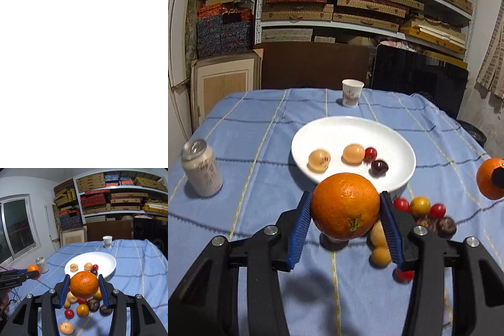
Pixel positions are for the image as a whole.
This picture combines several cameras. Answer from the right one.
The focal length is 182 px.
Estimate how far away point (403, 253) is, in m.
0.065
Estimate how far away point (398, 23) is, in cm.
117.2
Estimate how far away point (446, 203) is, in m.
0.316
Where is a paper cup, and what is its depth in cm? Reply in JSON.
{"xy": [352, 96], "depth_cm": 57.9}
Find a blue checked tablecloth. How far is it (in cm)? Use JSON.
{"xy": [253, 145], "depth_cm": 38.1}
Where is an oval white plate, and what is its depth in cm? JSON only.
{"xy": [395, 145], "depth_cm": 42.0}
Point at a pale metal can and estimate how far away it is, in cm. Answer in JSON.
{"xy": [202, 171], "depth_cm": 22.3}
